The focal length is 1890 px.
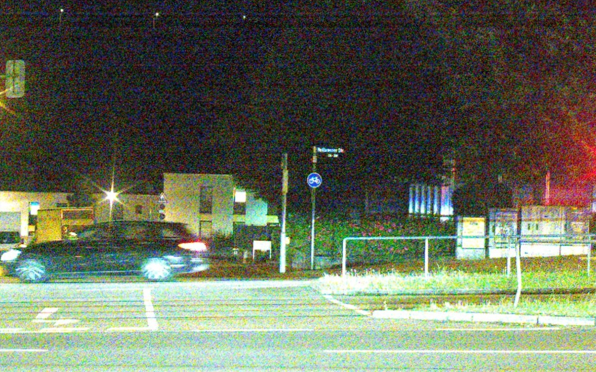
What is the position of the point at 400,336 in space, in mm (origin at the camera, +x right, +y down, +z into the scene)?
(1203, 1765, 22307)

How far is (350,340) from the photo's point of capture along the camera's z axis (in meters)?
21.5

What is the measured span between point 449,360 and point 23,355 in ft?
14.5

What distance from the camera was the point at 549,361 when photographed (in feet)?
63.5

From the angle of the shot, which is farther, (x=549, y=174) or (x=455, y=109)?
(x=455, y=109)

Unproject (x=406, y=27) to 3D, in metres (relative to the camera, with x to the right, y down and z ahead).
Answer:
(3.38, -4.90, 59.30)

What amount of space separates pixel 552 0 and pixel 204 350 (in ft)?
115

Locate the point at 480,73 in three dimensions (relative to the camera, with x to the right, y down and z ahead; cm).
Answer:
(498, -306, 5207)

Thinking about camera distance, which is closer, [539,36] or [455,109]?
[539,36]

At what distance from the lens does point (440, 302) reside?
98.9 feet

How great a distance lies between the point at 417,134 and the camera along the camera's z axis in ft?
190

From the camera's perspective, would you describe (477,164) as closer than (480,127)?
No

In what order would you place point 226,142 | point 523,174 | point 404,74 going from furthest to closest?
point 226,142 > point 404,74 > point 523,174

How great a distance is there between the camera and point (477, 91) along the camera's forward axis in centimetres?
5153

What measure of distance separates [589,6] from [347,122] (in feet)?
28.8

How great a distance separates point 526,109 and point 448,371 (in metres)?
36.7

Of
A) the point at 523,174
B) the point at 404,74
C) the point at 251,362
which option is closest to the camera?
the point at 251,362

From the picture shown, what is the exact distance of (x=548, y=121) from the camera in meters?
54.7

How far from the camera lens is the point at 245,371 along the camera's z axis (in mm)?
18076

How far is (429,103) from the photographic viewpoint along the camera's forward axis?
5893 cm

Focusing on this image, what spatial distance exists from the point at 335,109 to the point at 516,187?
23.5 feet

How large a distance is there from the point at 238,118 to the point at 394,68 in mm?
21888

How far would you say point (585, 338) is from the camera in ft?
72.1
